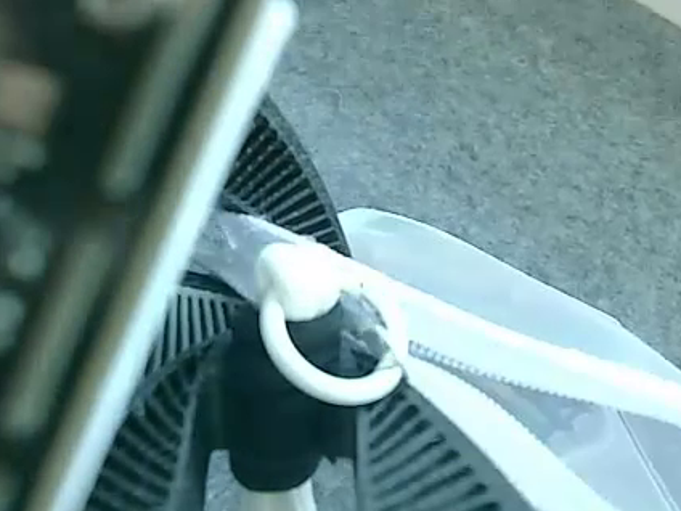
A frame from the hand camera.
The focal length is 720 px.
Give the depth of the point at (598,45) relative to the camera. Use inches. 17.3
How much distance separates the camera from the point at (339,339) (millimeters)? 110
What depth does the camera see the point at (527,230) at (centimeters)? 35.4
